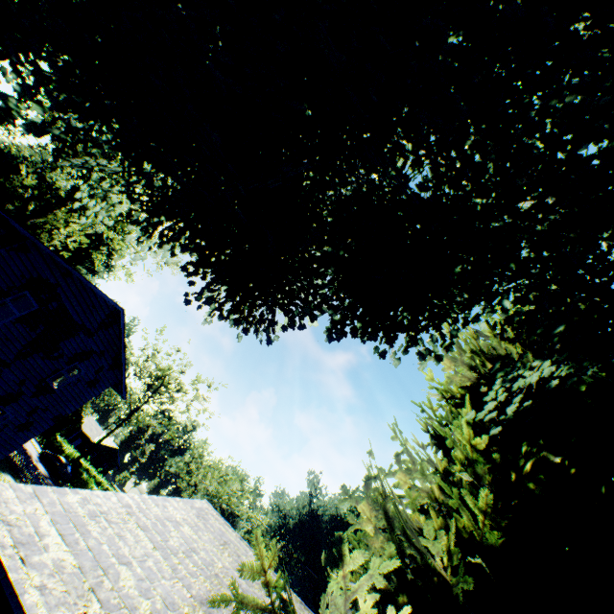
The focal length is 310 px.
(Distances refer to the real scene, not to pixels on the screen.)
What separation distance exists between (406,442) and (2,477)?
29219mm

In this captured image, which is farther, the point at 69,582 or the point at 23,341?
the point at 23,341

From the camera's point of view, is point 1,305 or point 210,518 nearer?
point 210,518

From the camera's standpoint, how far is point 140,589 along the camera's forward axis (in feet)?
14.3

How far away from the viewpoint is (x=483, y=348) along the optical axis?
8906 mm

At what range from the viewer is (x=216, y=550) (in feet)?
23.1

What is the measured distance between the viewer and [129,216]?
1317 cm

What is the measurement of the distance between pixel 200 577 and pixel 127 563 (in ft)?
5.48

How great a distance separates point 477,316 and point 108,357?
20.1 meters

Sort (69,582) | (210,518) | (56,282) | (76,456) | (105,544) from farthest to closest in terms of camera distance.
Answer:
(76,456), (56,282), (210,518), (105,544), (69,582)

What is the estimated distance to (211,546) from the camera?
7039mm

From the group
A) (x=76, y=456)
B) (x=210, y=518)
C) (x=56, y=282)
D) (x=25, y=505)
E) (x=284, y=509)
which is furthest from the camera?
(x=284, y=509)

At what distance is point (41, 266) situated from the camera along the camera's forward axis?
14109mm

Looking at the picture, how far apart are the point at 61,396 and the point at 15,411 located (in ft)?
6.44

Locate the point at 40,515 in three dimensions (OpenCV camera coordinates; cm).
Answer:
(-371, 291, 428)

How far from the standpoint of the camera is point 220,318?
778cm

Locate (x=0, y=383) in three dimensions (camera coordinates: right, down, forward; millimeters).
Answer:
(-14657, 3647, 14680)

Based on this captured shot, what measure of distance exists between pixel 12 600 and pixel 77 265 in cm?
5538

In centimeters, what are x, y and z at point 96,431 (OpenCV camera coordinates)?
(-4045, 2386, 5897)

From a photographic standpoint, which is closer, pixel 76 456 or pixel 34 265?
pixel 34 265

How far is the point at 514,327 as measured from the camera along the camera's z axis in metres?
9.48

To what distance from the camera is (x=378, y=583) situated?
4207mm

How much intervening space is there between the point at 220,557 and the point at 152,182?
14.6 m
